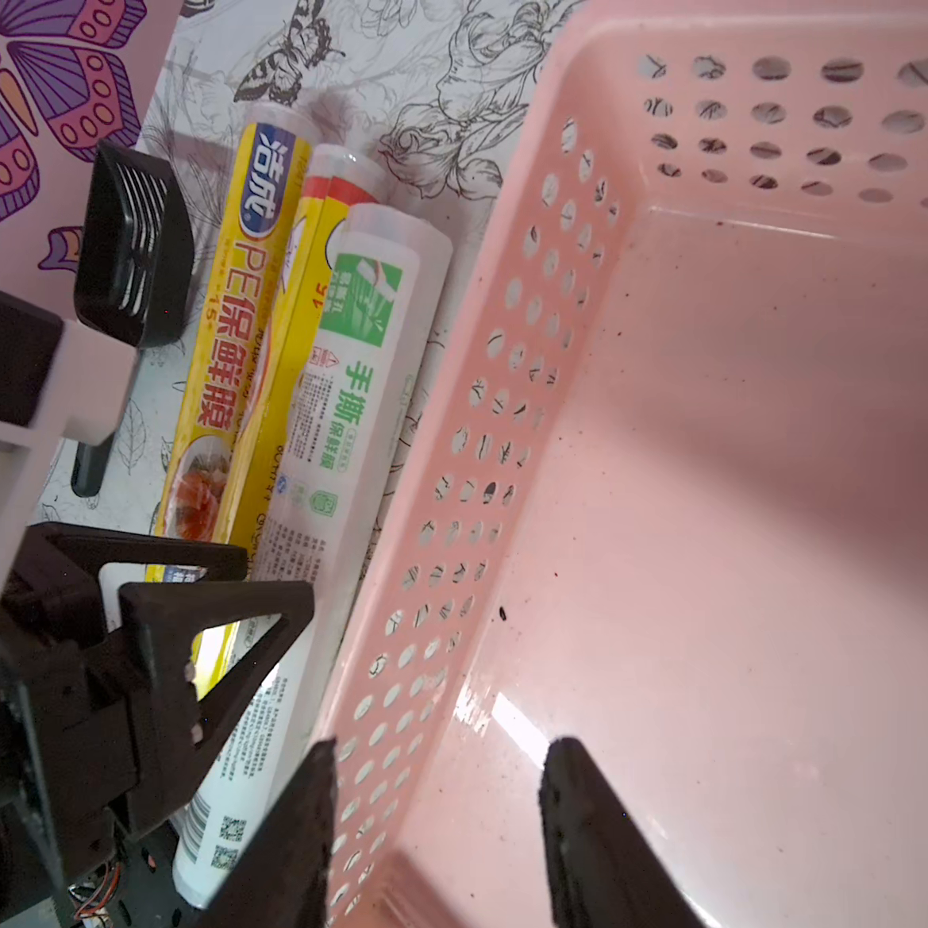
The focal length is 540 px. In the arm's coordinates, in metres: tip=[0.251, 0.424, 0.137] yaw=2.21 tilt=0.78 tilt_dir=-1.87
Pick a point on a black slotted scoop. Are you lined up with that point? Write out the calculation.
Black slotted scoop: at (136, 240)
Where the gripper would land if lowered vertically: (611, 656)
Gap right in the image ≈ -0.297 m
Gap up in the image ≈ 0.227 m
Image right, in the arm's axes = (cos(yaw), sin(yaw)) = (cos(2.21), sin(2.21)) = (-0.597, 0.803)
Image up, in the arm's axes = (-sin(yaw), cos(yaw)) = (-0.803, -0.597)
Move = gap right * image right + gap up * image up = -0.297 * (-0.597, 0.803) + 0.227 * (-0.803, -0.597) = (-0.005, -0.374) m
New position = tip + move = (0.251, 0.424) + (-0.005, -0.374) = (0.246, 0.050) m
Length of the move = sqrt((-0.005)^2 + (-0.374)^2) = 0.374 m
Lined up (within 0.02 m)? 0.374 >= 0.02, so no
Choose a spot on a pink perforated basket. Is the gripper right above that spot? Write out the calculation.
Pink perforated basket: at (802, 533)
Where the gripper would land if lowered vertically: (611, 656)
Gap right in the image ≈ 0.064 m
Gap up in the image ≈ 0.042 m
Image right, in the arm's axes = (cos(yaw), sin(yaw)) = (cos(2.21), sin(2.21)) = (-0.597, 0.803)
Image up, in the arm's axes = (-sin(yaw), cos(yaw)) = (-0.803, -0.597)
Move = gap right * image right + gap up * image up = 0.064 * (-0.597, 0.803) + 0.042 * (-0.803, -0.597) = (-0.072, 0.026) m
New position = tip + move = (0.251, 0.424) + (-0.072, 0.026) = (0.179, 0.450) m
Length of the move = sqrt((-0.072)^2 + 0.026^2) = 0.077 m
Lined up (within 0.02 m)? 0.077 >= 0.02, so no
